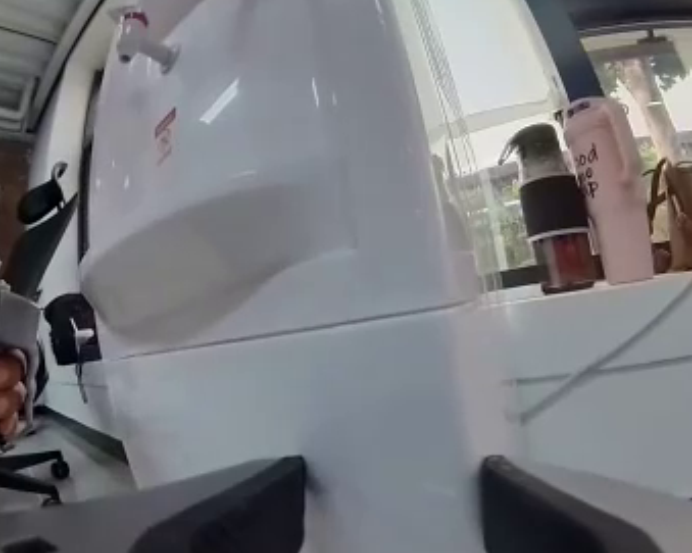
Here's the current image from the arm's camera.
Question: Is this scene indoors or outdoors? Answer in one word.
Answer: Indoors

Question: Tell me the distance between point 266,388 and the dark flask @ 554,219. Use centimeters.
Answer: 42.2 centimetres.

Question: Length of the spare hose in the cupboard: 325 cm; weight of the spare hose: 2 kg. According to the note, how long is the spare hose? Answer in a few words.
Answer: 325 cm

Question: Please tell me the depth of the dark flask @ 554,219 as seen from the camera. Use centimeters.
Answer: 36.7 centimetres.

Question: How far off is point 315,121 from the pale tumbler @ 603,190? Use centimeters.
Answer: 40.7 centimetres.

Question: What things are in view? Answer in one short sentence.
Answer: A white water dispenser, a pink tumbler, a dark-sleeved bottle, a window, a cable, part of a chair and dark gripper jaws are in view.

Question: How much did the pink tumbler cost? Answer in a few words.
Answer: Can't tell from the photo.

